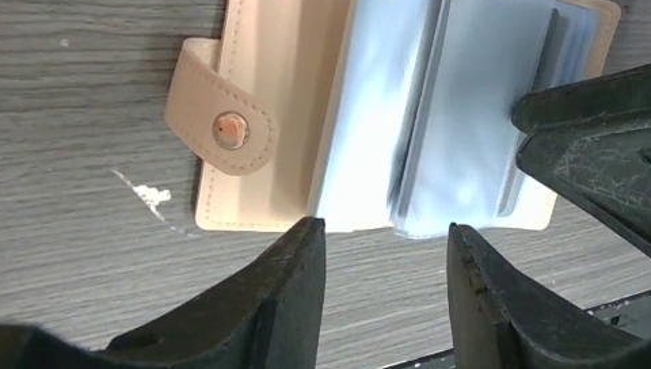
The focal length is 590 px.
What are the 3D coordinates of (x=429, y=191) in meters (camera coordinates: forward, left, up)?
(0.221, -0.040, -0.003)

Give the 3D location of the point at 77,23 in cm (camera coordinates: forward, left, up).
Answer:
(16.6, 6.7, 4.4)

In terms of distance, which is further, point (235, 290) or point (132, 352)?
point (235, 290)

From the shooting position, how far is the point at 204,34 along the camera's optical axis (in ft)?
0.588

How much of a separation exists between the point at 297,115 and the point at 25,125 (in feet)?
0.262

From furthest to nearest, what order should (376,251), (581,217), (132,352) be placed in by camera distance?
1. (581,217)
2. (376,251)
3. (132,352)

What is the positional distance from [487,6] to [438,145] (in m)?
0.053

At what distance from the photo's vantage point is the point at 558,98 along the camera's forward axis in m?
0.210

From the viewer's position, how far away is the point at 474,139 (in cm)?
22.2

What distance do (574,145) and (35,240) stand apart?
163 mm

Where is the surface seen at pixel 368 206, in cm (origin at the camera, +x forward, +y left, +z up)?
(21.9, -1.7, -0.8)

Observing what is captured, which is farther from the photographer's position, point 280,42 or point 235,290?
point 280,42

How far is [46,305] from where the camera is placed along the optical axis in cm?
19.7

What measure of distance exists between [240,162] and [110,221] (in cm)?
5.5

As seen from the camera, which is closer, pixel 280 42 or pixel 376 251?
pixel 280 42

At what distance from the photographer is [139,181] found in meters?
0.191

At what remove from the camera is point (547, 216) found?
10.60 inches

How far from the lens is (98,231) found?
0.193m

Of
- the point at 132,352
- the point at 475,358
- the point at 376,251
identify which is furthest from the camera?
the point at 376,251

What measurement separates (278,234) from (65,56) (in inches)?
3.64

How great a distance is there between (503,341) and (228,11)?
137 mm

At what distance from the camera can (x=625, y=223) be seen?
0.544ft

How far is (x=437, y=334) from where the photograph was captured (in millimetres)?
276
